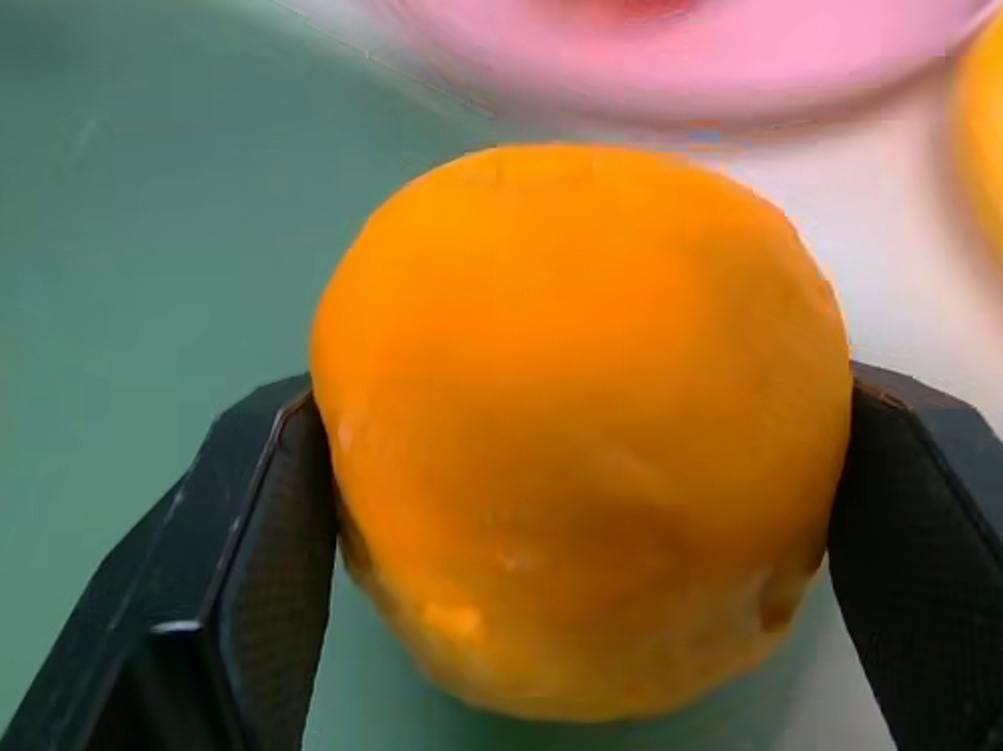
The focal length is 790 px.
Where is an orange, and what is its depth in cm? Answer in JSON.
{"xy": [577, 407], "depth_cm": 6.9}
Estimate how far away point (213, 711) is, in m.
0.061
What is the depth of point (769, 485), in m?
0.070
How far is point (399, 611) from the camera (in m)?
0.076
